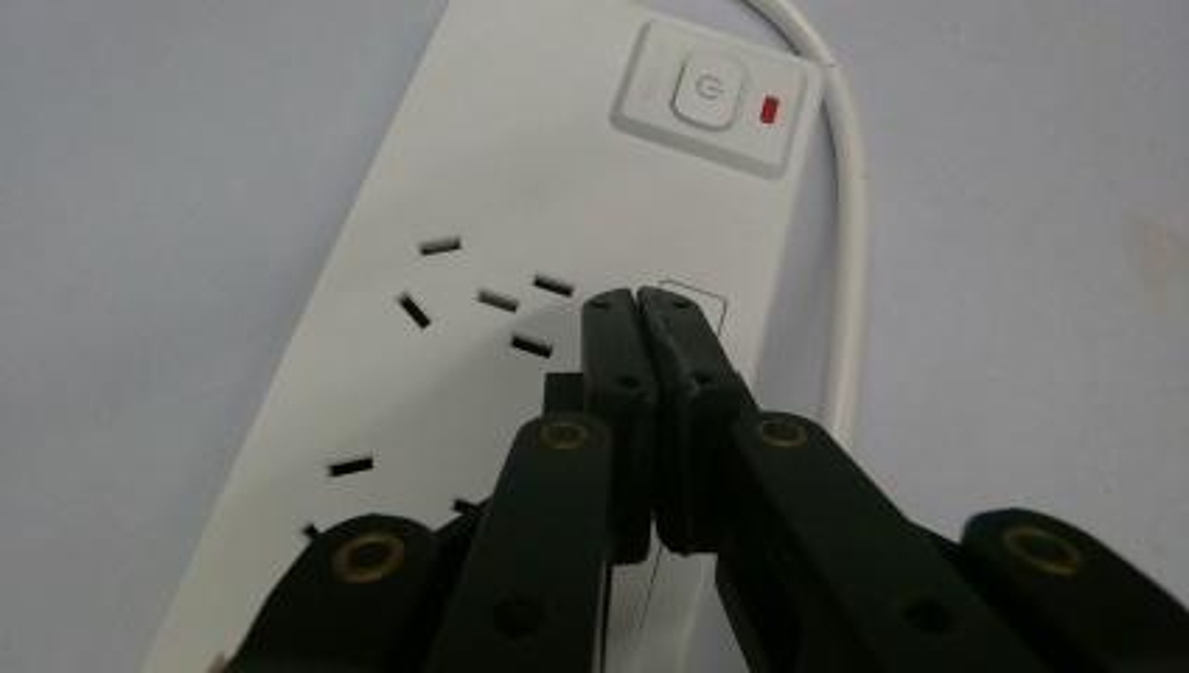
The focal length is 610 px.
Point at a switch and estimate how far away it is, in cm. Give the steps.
Position in the image: (708, 93)
Edge pixels: (678, 81), (738, 99)
Apparent size = sqrt((738 - 678)^2 + (99 - 81)^2) = 63 px
Real size ≈ 1.3 cm
Depth = focal length * real size / apparent size = 610 * 1.3 / 63 = 12.6 cm
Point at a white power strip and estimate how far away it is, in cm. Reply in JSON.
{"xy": [587, 166], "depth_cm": 12.4}
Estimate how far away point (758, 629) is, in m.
0.069
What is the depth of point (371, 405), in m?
0.110
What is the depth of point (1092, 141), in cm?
16.2
